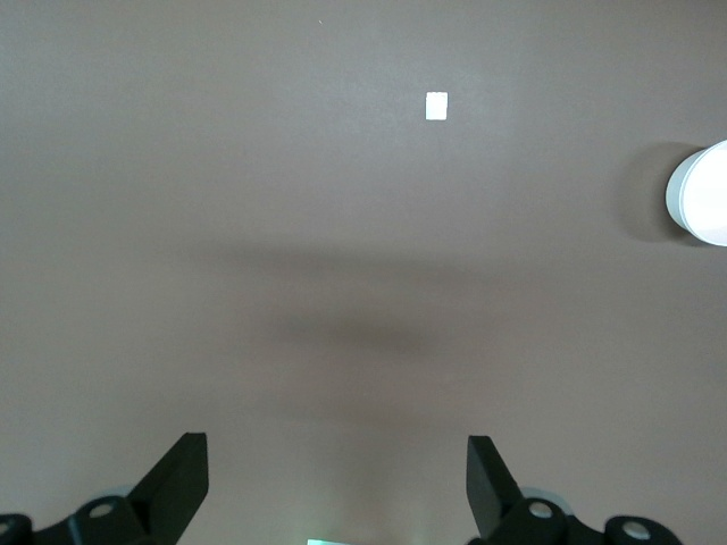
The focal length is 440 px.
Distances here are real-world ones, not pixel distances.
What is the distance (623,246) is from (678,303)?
4.39 inches

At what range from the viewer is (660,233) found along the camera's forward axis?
545 millimetres

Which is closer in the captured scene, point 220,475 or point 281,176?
point 281,176

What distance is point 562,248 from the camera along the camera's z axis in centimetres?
55.3

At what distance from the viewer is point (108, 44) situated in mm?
506

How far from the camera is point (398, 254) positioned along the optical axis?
1.840 ft

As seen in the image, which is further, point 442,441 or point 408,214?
point 442,441

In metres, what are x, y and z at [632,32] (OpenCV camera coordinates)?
(0.297, -0.275, 0.489)

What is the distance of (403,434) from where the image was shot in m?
0.63

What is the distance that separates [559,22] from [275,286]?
45.7 centimetres

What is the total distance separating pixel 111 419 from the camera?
635 millimetres

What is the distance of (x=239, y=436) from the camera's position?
637mm

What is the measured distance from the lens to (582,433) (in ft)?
2.03

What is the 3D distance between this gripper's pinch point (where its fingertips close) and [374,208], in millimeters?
410

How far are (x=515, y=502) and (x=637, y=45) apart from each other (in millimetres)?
563

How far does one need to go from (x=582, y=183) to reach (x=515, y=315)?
18.3 centimetres

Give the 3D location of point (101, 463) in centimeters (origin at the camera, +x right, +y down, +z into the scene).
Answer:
(-39.9, 28.0, 65.5)

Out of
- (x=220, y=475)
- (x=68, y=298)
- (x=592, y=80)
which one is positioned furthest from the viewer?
(x=220, y=475)

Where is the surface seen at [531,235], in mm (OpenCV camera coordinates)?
(205, -52, 550)

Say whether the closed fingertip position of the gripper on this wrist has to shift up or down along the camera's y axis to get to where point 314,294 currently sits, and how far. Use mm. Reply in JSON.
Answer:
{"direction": "up", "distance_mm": 40}

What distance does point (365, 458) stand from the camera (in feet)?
2.10

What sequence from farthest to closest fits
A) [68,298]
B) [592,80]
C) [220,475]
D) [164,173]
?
[220,475] → [68,298] → [164,173] → [592,80]

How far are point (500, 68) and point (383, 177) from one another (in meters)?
0.18

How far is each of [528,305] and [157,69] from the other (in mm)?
540

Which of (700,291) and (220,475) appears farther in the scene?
(220,475)

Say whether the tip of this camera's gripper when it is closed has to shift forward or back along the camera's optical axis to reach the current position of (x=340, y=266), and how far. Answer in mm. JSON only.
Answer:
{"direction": "forward", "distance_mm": 403}

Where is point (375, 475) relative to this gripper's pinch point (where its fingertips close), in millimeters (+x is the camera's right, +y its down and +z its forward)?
(23, 229, 482)
